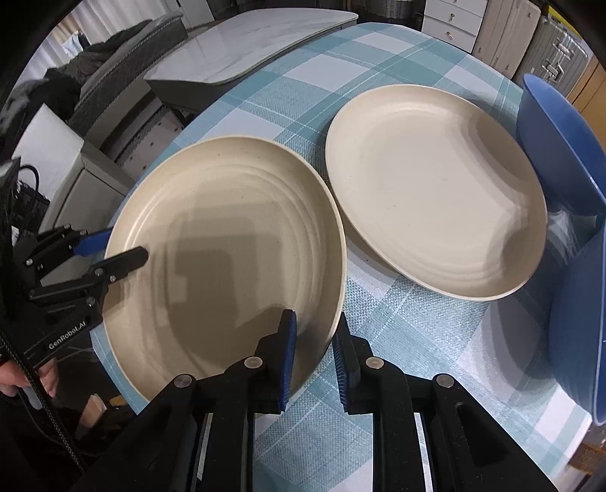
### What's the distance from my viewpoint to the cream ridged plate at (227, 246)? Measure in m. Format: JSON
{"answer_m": 0.143}

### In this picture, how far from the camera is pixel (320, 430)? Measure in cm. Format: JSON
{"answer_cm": 11.9}

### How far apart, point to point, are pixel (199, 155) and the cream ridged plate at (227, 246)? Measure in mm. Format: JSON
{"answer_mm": 75}

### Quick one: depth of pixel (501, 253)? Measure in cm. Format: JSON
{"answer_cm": 12.9}

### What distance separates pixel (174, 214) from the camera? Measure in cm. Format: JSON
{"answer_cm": 15.1}

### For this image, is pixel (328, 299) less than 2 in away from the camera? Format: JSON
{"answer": false}

